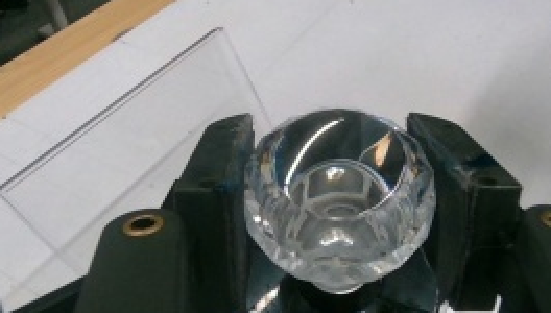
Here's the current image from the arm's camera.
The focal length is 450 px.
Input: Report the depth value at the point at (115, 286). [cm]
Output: About 6.4 centimetres.
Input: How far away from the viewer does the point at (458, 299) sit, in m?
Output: That's 0.086 metres.
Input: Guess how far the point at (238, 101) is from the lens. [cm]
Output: Estimated at 27.2 centimetres.
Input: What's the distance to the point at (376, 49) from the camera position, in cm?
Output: I'd estimate 39.1 centimetres.
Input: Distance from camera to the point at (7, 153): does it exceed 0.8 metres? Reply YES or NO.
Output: NO
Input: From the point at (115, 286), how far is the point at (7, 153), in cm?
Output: Somewhere around 32.3 centimetres.
